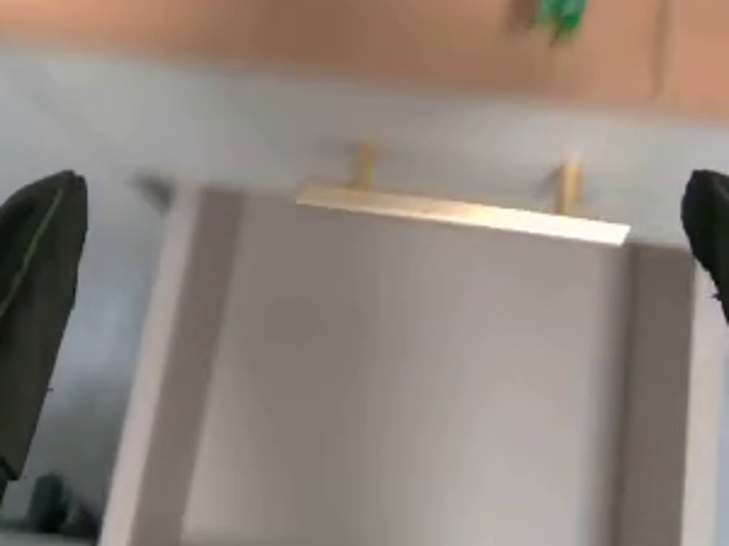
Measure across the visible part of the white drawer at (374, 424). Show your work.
Physical size ≈ 38.1 cm
Edges: (130, 406), (712, 449)
Size in the image = √((712 − 130)² + (449 − 406)²) = 584 px
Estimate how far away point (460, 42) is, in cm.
25.6
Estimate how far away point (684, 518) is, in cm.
50.4
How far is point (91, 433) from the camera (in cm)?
100.8
